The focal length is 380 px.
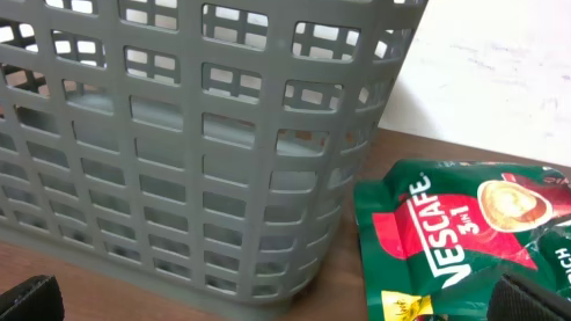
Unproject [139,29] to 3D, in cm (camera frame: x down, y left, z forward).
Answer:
(-5.3, 5.9, 15.1)

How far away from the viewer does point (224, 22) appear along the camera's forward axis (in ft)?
1.330

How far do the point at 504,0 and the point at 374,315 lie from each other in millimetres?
457

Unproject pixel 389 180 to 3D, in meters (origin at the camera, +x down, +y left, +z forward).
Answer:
(0.021, -0.112, 0.404)

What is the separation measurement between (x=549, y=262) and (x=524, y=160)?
388 mm

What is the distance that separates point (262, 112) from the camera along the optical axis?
0.515 feet

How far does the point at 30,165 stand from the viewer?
214 millimetres

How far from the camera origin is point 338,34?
38.0 cm

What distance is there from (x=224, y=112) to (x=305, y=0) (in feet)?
0.189

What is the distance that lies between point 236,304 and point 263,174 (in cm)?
13.0

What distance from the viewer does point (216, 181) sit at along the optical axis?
18.6 cm

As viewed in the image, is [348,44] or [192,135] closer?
[192,135]

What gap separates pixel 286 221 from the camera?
211mm

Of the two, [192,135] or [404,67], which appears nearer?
[192,135]

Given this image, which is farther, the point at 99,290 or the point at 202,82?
the point at 99,290

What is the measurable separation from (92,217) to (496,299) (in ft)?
0.728

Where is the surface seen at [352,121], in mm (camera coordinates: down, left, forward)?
(-17, -29, 164)

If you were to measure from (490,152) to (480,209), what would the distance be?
0.331 meters

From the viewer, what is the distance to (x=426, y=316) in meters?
0.243

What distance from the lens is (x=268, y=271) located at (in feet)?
0.780

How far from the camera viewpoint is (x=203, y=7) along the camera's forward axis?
141 mm

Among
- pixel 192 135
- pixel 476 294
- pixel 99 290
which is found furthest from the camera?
pixel 99 290

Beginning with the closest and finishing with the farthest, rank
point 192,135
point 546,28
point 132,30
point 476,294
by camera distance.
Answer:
point 132,30, point 192,135, point 476,294, point 546,28
